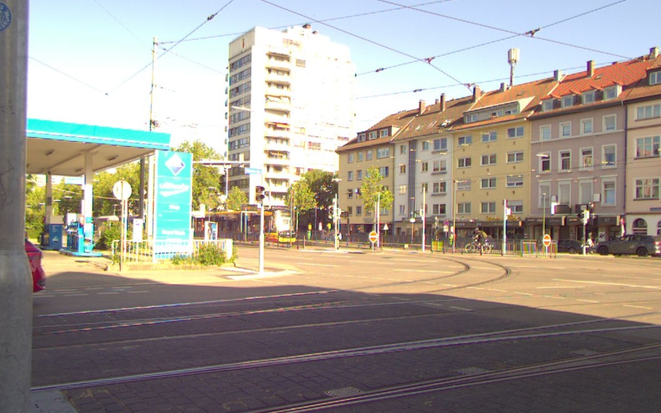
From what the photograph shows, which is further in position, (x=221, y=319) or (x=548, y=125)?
(x=548, y=125)

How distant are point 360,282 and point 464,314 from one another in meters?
5.43

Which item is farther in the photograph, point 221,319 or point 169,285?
point 169,285

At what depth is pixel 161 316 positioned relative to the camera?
7980 millimetres

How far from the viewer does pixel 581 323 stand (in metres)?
8.96

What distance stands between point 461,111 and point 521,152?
10.3 m

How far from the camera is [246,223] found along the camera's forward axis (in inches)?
2187

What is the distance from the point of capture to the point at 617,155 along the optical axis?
2368 inches

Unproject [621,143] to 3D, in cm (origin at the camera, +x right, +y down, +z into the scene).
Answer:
(2804, -589, 5991)

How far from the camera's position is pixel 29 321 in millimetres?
7241

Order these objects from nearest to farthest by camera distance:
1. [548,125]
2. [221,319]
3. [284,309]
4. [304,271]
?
[221,319] < [284,309] < [304,271] < [548,125]

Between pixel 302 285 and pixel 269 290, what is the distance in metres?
1.48

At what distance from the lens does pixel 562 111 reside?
64.6 m

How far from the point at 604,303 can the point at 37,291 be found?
34.0ft

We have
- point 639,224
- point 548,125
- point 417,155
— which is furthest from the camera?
point 417,155

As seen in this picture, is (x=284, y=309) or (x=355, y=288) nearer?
(x=284, y=309)

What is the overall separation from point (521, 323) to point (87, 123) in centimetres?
1836

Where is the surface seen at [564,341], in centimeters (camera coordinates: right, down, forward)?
(285, 162, 741)

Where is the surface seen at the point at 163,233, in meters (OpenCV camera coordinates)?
(-5.86, 0.90, 19.06)

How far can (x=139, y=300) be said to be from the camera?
31.7 feet

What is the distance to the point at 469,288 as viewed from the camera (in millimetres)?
13472

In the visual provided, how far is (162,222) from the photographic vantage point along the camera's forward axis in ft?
62.6

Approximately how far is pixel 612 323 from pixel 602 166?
57089mm
